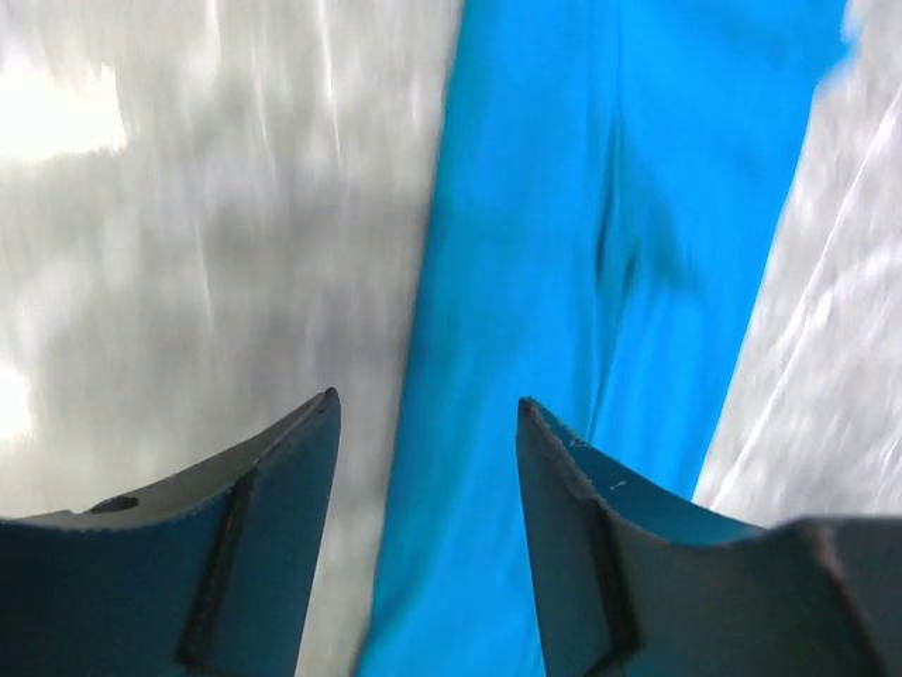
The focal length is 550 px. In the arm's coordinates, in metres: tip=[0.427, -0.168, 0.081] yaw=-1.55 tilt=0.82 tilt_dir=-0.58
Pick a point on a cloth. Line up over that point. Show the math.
Cloth: pixel (622, 140)
Going straight down, the gripper lands at: (340, 353)
Offset right in the picture ≈ 0.128 m
Offset up in the picture ≈ 0.083 m
Picture right, in the arm's axes = (cos(yaw), sin(yaw)) = (cos(-1.55), sin(-1.55)) = (0.021, -1.000)
Picture up, in the arm's axes = (-sin(yaw), cos(yaw)) = (1.000, 0.021)
Move = offset right × picture right + offset up × picture up = 0.128 × (0.021, -1.000) + 0.083 × (1.000, 0.021) = (0.086, -0.126) m
Goal = tip + move = (0.427, -0.168) + (0.086, -0.126) = (0.513, -0.294) m
Distance to move = √(0.086² + (-0.126)²) = 0.153 m
Lined up to begin with (within 0.02 m)? 0.153 ≥ 0.02, so no
